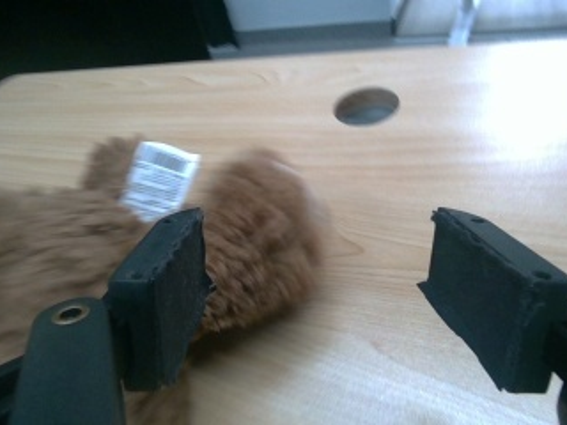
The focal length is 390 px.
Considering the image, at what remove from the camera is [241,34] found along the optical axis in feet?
5.837

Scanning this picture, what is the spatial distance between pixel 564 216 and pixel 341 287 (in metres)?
0.122

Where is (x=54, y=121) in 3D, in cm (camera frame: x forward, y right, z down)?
(42.7, -25.6, -10.2)

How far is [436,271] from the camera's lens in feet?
0.314

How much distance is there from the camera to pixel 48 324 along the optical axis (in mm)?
62

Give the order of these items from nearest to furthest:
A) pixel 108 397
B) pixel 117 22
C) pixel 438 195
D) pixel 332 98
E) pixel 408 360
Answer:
pixel 108 397 → pixel 408 360 → pixel 438 195 → pixel 332 98 → pixel 117 22

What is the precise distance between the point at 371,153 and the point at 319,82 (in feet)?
0.368

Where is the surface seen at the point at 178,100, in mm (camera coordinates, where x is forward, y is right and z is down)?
(388, -106, -114)

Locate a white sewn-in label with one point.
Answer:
[162,177]

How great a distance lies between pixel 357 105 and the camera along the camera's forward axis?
309 mm

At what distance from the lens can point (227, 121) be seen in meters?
0.339

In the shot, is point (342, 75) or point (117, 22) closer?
point (342, 75)

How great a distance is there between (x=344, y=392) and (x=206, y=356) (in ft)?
0.235

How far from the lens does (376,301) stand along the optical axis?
19.3 centimetres

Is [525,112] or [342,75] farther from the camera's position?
[342,75]

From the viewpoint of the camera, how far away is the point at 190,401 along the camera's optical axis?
7.18 inches

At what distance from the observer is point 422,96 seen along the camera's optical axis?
11.61 inches
